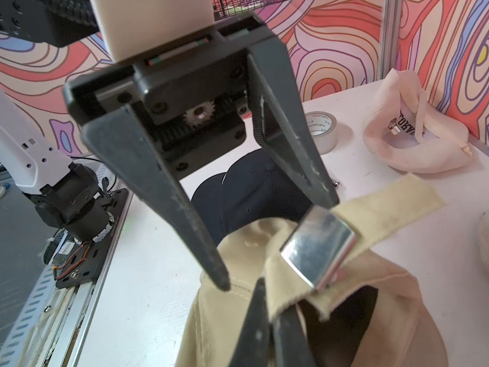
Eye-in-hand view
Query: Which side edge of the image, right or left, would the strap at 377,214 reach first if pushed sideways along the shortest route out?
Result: right
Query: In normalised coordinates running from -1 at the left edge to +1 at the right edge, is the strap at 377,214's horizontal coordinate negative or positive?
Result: positive
